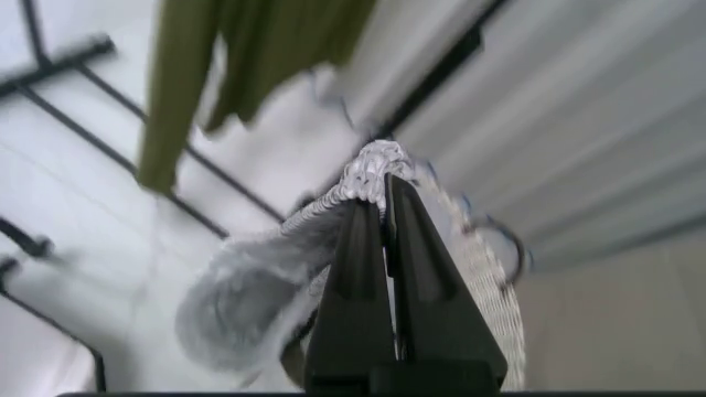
The surface at column 483, row 260 and the surface at column 691, row 242 sit about 0.701 metres from each other.
The distance from the camera to the surface at column 483, row 260 is 0.713 metres.
Between the surface at column 586, row 18 and the surface at column 524, row 194, the one that comes first in depth is the surface at column 586, row 18.
Between the surface at column 22, row 146 and the surface at column 691, row 242, the greater distance from the camera belongs to the surface at column 691, row 242.
The distance of the surface at column 595, row 237 from the surface at column 153, row 280 is about 1.417 metres.
In camera coordinates, the surface at column 153, row 280 has a depth of 0.790 metres.
